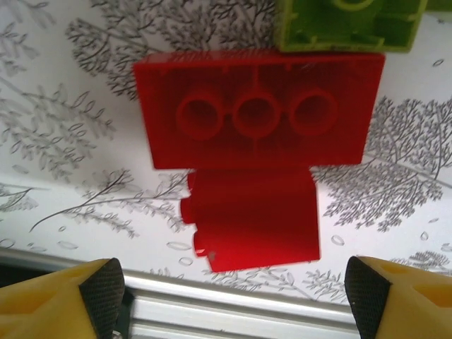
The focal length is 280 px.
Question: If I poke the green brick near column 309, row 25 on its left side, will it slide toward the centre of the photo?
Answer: no

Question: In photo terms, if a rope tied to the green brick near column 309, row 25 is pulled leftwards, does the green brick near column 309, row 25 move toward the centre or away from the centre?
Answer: toward the centre

